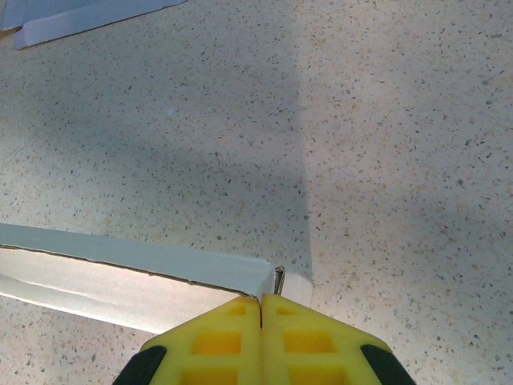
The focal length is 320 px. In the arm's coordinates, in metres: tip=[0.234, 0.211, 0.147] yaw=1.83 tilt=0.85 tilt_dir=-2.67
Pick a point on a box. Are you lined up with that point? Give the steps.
Box: pixel (137, 273)
Going straight down, the gripper lands at: (309, 312)
Error right in the picture ≈ -0.044 m
Error up in the picture ≈ 0.013 m
Picture right, in the arm's axes = (cos(yaw), sin(yaw)) = (cos(1.83), sin(1.83)) = (-0.256, 0.967)
Picture up, in the arm's axes = (-sin(yaw), cos(yaw)) = (-0.967, -0.256)
Move = error right · picture right + error up · picture up = -0.044 · (-0.256, 0.967) + 0.013 · (-0.967, -0.256) = (-0.001, -0.046) m
Target = tip + move = (0.234, 0.211) + (-0.001, -0.046) = (0.233, 0.165) m
Length of the move = √((-0.001)² + (-0.046)²) = 0.046 m
Lined up (within 0.02 m)? 0.046 ≥ 0.02, so no
